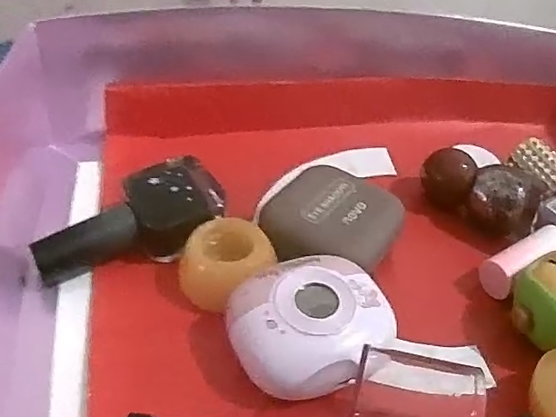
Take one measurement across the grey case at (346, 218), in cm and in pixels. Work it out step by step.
Real size: about 5.6 cm
Opposite edges: (259, 207), (402, 226)
Size in the image = sqrt((402 - 259)^2 + (226 - 207)^2) = 144 px
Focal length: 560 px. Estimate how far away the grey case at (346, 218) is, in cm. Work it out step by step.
Distance = focal length * real size / size in the image = 560 * 5.6 / 144 = 21.8 cm
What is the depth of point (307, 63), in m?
0.253
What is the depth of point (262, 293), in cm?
17.2
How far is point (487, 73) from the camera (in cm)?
27.6
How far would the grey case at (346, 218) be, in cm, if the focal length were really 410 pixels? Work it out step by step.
Distance = focal length * real size / size in the image = 410 * 5.6 / 144 = 15.9 cm
